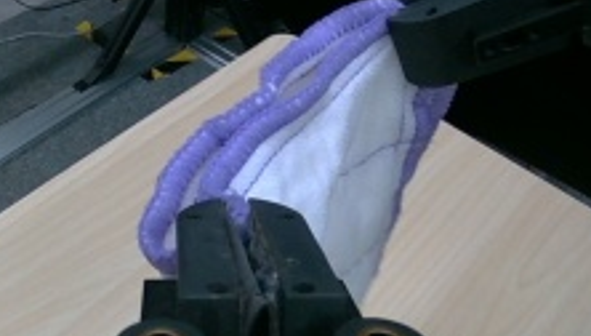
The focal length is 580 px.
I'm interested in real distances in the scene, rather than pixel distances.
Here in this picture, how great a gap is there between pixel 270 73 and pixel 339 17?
0.029 m

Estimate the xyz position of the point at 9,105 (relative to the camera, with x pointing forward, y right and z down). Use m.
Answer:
(1.383, -0.726, -0.163)

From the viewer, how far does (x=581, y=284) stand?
1.697 ft

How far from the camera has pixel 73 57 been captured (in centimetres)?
154.3

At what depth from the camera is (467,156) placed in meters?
0.593

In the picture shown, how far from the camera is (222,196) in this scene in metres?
0.111

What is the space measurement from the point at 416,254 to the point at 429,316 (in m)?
0.056

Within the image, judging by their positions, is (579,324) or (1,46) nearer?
(579,324)

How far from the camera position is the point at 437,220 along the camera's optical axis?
532mm

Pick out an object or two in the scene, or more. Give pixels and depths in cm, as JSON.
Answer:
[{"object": "cloth", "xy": [331, 153], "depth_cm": 13.9}]

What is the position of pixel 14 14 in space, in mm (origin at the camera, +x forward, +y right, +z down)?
(1618, -826, -457)

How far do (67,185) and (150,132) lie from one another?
9.8 cm

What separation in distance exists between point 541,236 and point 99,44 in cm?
135.9

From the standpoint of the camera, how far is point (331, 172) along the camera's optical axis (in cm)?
13.8

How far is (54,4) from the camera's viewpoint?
168.3cm

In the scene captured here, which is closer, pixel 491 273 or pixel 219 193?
pixel 219 193

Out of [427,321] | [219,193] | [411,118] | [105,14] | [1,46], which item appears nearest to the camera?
[219,193]

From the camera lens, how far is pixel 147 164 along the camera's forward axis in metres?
0.510
